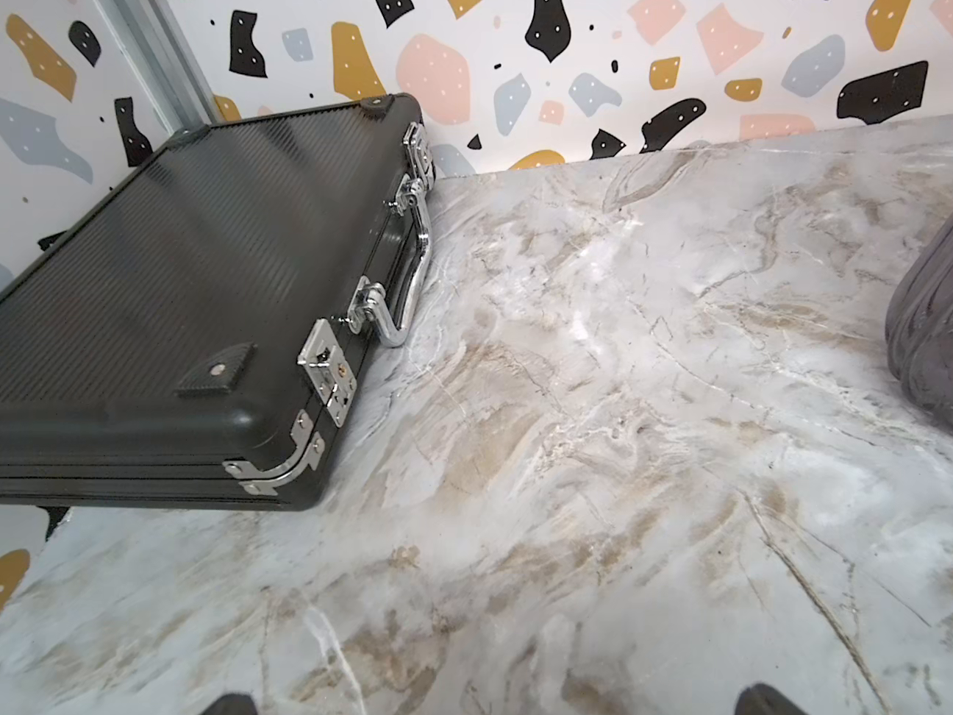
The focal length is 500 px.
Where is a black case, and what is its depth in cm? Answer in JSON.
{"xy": [153, 376], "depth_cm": 20.6}
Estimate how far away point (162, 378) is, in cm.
20.4
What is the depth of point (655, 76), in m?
0.377
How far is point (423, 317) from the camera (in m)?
0.302
